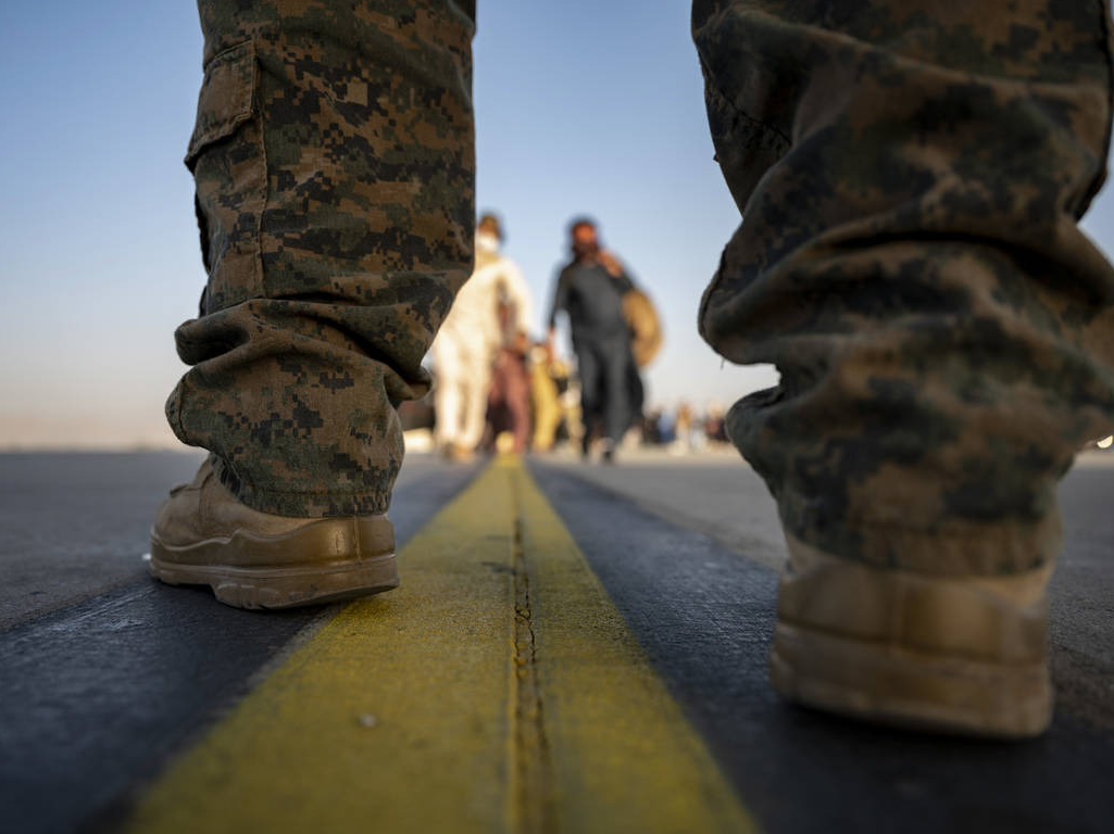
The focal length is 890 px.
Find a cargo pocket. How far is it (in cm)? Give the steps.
Position in the image: (228, 179)
Opposite edges: (228, 49), (230, 304)
Size in pixels = sqrt((230 - 228)^2 + (304 - 49)^2) = 255 px
True size ≈ 12.9 cm
Depth = focal length * true size / size in pixels = 890 * 12.9 / 255 = 45.0 cm
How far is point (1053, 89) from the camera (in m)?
0.291
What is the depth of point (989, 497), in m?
0.283
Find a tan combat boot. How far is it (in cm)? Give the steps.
Position in the image: (913, 645)
Opposite edges: (777, 622), (1046, 669)
Size in pixels = sqrt((1046 - 777)^2 + (669 - 622)^2) = 273 px
True size ≈ 8.6 cm
Depth = focal length * true size / size in pixels = 890 * 8.6 / 273 = 28.0 cm
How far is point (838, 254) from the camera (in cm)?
30.8
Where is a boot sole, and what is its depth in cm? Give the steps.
Position in the image: (909, 684)
Opposite edges: (771, 661), (1052, 708)
Size in pixels = sqrt((1052 - 771)^2 + (708 - 661)^2) = 285 px
True size ≈ 8.9 cm
Depth = focal length * true size / size in pixels = 890 * 8.9 / 285 = 27.8 cm
